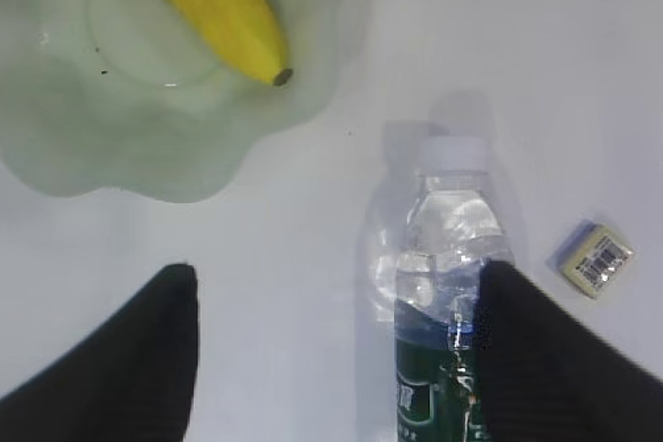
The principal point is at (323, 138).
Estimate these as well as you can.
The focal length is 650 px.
Q: Suppose the camera sits at the origin with axes x right, y down, z forward. Where, in inches, is the bottle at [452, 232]?
A: (2.3, 1.7, 11.7)
Q: Where is the small eraser located with respect to the camera? Answer as x, y, z in inches, with axes x right, y down, z forward.
A: (5.2, 2.5, 12.8)
